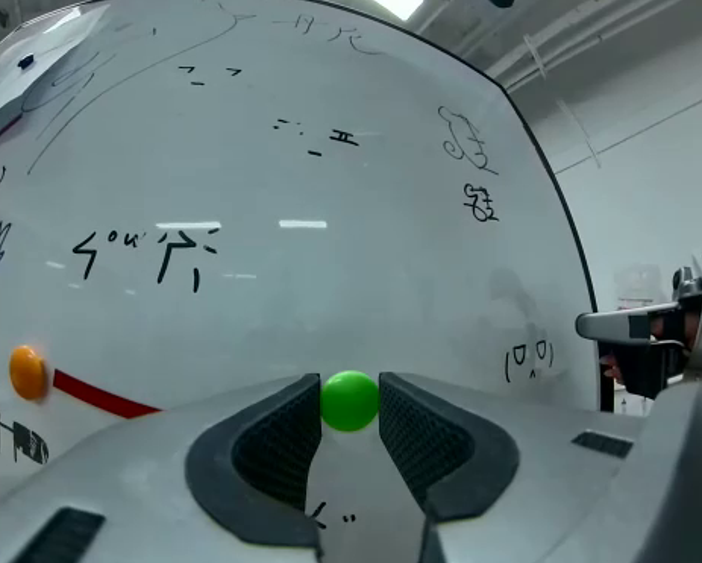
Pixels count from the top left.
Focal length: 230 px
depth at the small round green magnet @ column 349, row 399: 112 mm
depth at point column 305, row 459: 95 mm
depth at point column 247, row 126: 136 mm
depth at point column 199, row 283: 107 mm
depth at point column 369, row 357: 130 mm
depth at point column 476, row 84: 328 mm
